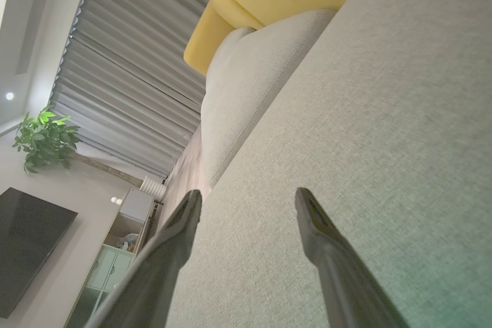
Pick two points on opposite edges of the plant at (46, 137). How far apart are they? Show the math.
Real size ≈ 77.2 cm
Edges: (33, 173), (56, 115)
Apparent size = √((56 - 33)² + (173 - 115)²) = 62 px
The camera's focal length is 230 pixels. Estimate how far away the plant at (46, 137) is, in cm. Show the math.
Depth = focal length · real size / apparent size = 230 · 77.2 / 62 = 286.4 cm
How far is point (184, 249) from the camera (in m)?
0.08
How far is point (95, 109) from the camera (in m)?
3.42
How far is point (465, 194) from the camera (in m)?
0.11
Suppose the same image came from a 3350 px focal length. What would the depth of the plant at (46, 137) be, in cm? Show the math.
Depth = focal length · real size / apparent size = 3350 · 77.2 / 62 = 4171.3 cm
